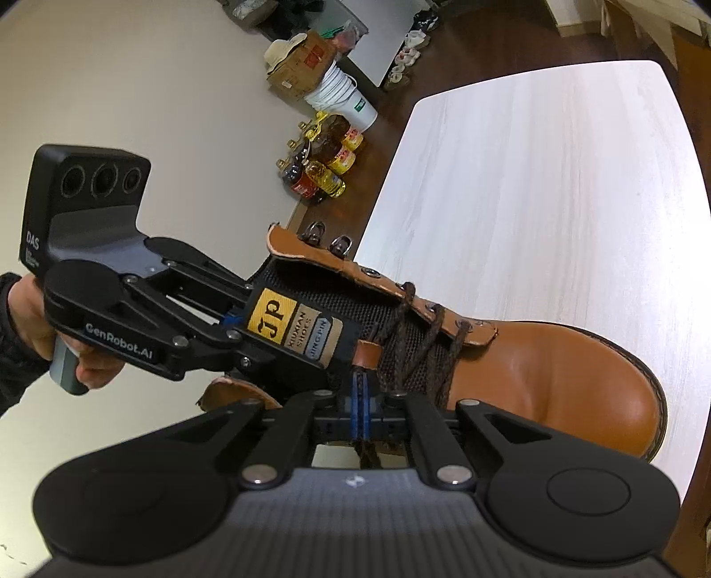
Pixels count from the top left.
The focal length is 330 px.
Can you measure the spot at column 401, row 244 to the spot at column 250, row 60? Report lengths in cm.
Just about 208.3 centimeters.
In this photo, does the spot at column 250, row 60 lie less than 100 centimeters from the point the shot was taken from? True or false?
False
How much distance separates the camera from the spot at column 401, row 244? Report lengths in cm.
38.0 centimeters or so.
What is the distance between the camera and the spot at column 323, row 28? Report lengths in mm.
Maybe 1734 millimeters.
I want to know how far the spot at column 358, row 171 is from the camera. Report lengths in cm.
About 181.7 centimeters.
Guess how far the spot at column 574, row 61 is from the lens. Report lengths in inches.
Approximately 40.8 inches.
